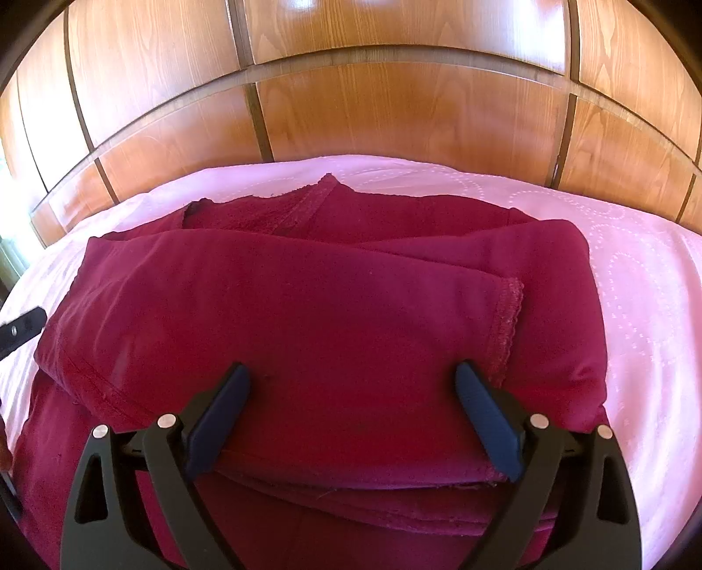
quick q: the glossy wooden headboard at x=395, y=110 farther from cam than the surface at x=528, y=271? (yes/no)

yes

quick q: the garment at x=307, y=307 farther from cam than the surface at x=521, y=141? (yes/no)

no

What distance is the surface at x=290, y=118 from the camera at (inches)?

11.6 inches

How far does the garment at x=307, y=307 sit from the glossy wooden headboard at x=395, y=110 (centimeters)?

28.9 centimeters

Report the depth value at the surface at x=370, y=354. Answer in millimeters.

106 millimeters

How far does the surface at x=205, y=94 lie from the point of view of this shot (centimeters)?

26.2 centimeters

